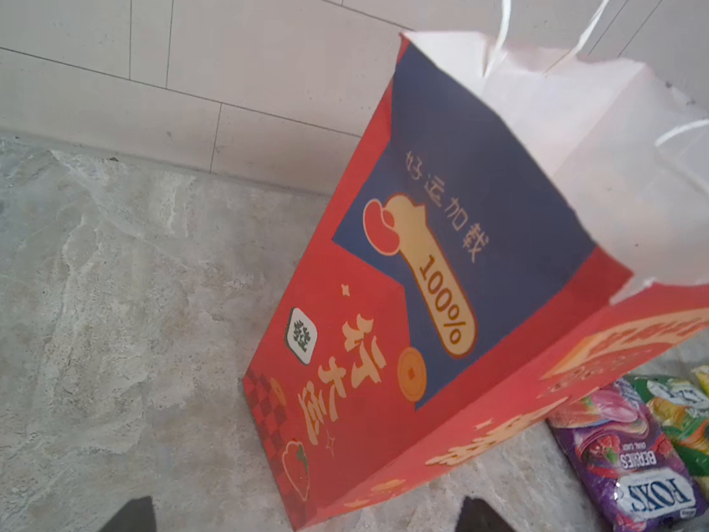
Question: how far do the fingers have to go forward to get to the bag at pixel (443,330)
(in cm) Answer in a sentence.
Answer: The forward distance from the fingertips along the approach axis to the bag is 6.6 cm.

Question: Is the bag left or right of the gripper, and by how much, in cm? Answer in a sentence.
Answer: Seen from the wrist camera, the bag is offset from the fingertips by 4.8 cm to the right.

